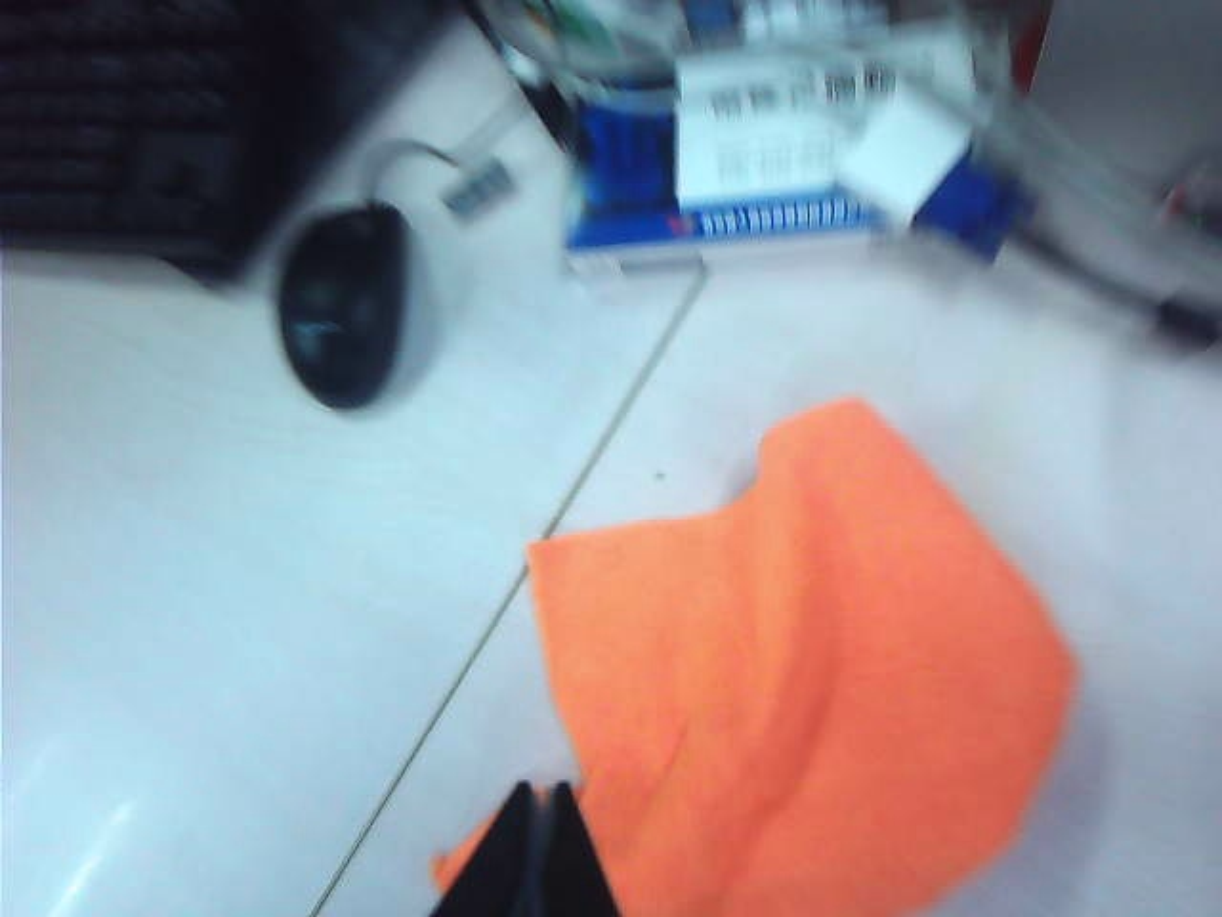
**Question:** To bring the black keyboard at [163, 123] to the middle of the view, should the image content be dragged right or left?
**Answer:** Right.

**Question:** Which side of the image centre has room free of the black mouse, left or right?
**Answer:** Right.

**Question:** If the black keyboard at [163, 123] were pushed a little toward the left edge of the frame, would it get farther from the centre?
**Answer:** Yes.

